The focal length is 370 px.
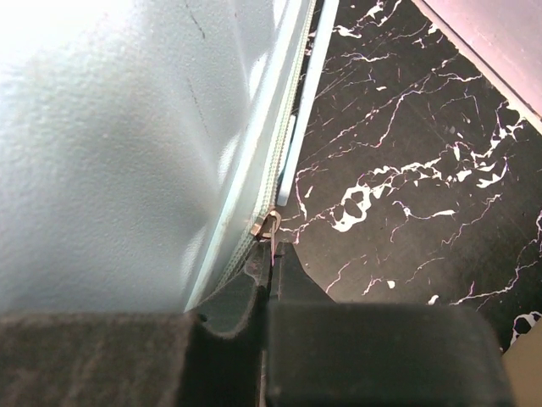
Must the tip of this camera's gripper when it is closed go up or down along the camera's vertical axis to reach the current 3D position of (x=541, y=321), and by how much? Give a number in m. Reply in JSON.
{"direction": "down", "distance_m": 0.063}

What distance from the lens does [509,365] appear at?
226 mm

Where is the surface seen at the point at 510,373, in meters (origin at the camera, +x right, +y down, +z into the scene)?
(0.150, 0.107, 0.218)

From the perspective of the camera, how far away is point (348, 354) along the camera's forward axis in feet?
0.100

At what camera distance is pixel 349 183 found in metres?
0.282

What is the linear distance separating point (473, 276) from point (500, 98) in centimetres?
16.3

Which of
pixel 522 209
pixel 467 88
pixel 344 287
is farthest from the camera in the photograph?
pixel 467 88

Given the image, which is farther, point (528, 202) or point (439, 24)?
point (439, 24)

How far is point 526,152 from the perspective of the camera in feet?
0.979

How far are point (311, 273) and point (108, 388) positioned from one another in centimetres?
23.8

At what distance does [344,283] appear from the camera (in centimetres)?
26.1

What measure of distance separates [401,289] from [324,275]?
5.8 cm

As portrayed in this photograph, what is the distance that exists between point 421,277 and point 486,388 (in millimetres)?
258

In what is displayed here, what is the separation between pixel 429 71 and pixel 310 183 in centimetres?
15.3

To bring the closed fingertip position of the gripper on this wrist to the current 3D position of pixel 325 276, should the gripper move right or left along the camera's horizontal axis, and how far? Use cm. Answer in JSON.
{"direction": "right", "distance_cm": 3.8}

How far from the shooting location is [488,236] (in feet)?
0.905

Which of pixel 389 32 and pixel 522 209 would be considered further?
pixel 389 32

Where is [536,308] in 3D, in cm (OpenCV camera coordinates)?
(20.1, 7.9, 26.2)

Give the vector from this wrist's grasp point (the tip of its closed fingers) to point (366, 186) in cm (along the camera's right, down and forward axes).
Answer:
(7.2, -3.2, 13.3)

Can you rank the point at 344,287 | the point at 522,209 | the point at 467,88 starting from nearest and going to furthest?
the point at 344,287, the point at 522,209, the point at 467,88

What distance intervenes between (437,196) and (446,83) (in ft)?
0.349

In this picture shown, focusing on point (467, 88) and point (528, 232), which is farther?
point (467, 88)

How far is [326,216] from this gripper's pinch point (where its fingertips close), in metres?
0.131

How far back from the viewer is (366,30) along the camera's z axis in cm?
32.4

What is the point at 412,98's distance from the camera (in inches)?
12.06

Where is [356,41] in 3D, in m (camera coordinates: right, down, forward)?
(0.075, -0.142, 0.319)

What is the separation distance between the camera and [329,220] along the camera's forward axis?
10.74 inches
